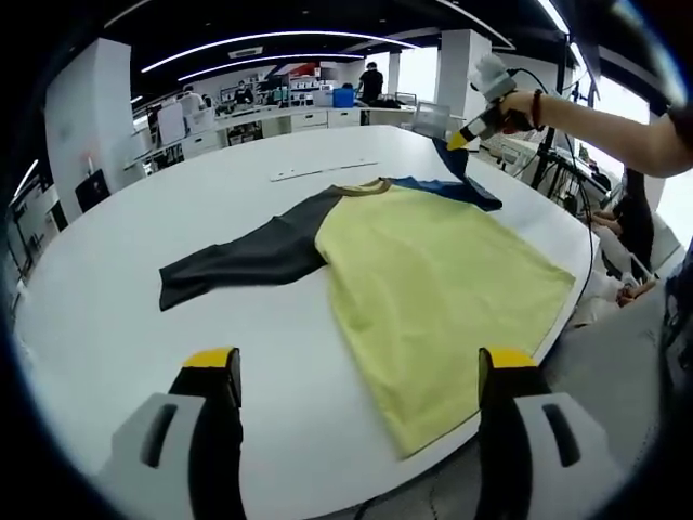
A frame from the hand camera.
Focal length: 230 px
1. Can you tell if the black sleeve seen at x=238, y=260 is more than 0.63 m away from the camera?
nope
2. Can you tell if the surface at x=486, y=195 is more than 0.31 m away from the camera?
yep
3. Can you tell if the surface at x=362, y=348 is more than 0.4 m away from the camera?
nope
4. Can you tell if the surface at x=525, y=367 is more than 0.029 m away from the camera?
yep
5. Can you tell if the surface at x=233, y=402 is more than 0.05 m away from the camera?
yep
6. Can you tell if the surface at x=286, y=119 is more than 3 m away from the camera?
nope
